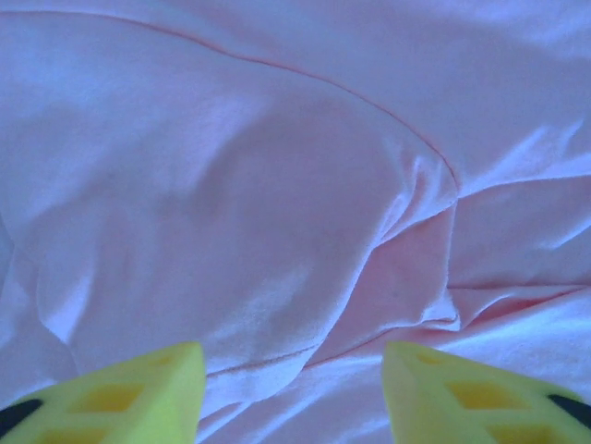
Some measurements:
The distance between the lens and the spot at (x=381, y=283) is 15.3 centimeters.
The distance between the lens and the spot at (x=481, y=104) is 14.4 centimeters.
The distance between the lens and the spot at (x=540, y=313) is 15.5 centimeters.
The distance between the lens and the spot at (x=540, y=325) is 15.8 centimeters.
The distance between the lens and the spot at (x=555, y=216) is 15.4 centimeters.
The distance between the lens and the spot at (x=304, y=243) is 15.4 centimeters.
